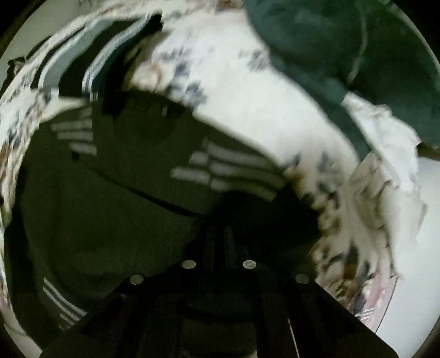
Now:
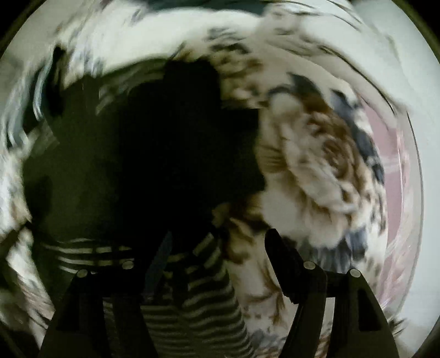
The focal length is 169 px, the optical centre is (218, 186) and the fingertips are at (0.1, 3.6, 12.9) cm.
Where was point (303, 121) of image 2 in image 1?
[336, 285]
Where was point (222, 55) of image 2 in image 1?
[322, 202]
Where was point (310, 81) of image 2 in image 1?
[357, 254]
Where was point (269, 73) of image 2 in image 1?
[340, 238]
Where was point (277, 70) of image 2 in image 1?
[346, 236]
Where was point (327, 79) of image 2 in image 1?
[367, 253]
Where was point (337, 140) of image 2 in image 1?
[346, 300]
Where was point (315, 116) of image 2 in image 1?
[344, 281]
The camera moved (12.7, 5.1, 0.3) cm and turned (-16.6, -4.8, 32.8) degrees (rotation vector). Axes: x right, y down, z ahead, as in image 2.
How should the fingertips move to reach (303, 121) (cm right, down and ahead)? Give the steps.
Same point in image 1: (336, 285)
Lens distortion: too large to triangulate
Depth: about 16.9 cm
Right of the camera: about 10.0 cm
Down from the camera: about -7.7 cm
From the fingertips = (right, down, depth) - fingertips = (10.0, -7.7, 16.9) - (0.1, 3.6, 12.9) = (9.9, -11.3, 4.0) cm
Between the fingers? no
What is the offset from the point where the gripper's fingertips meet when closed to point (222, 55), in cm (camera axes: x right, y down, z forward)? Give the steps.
Same point in image 1: (322, 202)
Lens distortion: too large to triangulate
Depth: about 18.2 cm
Right of the camera: about 0.6 cm
Down from the camera: about -18.1 cm
From the fingertips = (right, down, depth) - fingertips = (0.6, -18.1, 18.2) - (0.1, 3.6, 12.9) = (0.5, -21.7, 5.3) cm
Between the fingers? no
